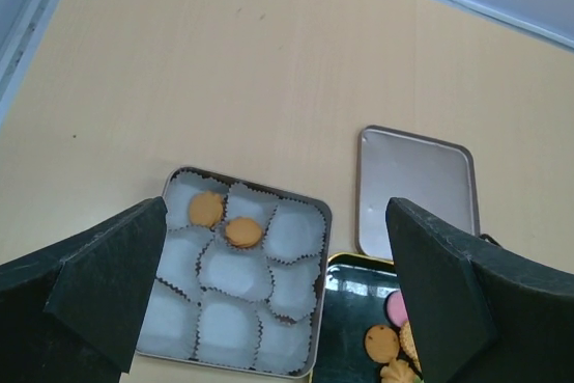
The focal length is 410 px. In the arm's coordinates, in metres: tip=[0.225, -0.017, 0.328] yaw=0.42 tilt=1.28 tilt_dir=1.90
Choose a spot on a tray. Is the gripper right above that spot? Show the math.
Tray: pixel (262, 307)
Spot straight below the gripper: (203, 280)
Error right in the picture ≈ 0.062 m
Error up in the picture ≈ -0.027 m
Picture right, in the arm's axes = (cos(yaw), sin(yaw)) = (cos(0.42), sin(0.42)) = (0.913, 0.408)
Picture up, in the arm's axes = (-sin(yaw), cos(yaw)) = (-0.408, 0.913)
Move = error right × picture right + error up × picture up = 0.062 × (0.913, 0.408) + (-0.027) × (-0.408, 0.913) = (0.068, 0.001) m
New position = tip + move = (0.225, -0.017) + (0.068, 0.001) = (0.293, -0.016) m
Length of the move = √(0.068² + 0.001²) = 0.068 m
Lined up (within 0.02 m)? 0.068 ≥ 0.02, so no
